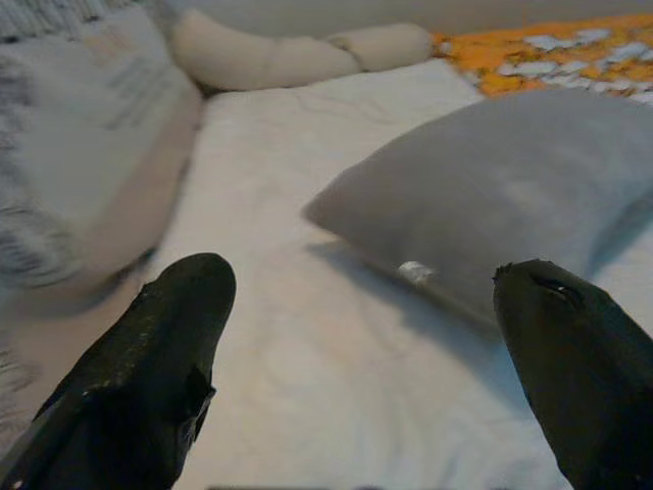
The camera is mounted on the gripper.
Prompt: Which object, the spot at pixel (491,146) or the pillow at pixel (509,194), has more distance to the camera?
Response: spot at pixel (491,146)

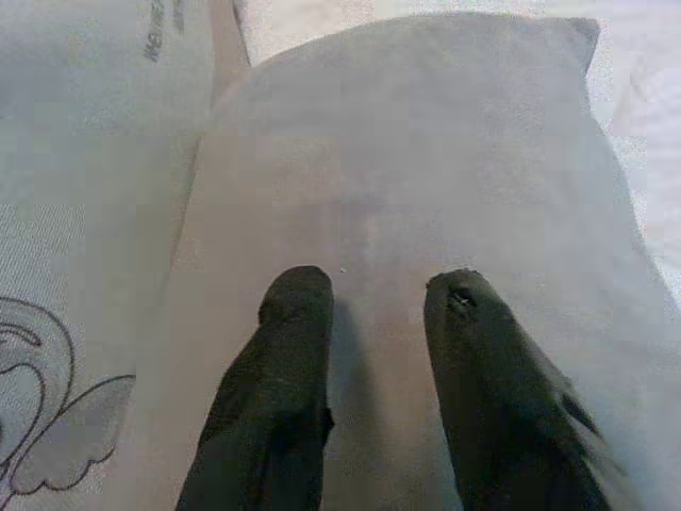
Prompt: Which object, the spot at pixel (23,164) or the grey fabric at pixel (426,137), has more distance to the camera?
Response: spot at pixel (23,164)

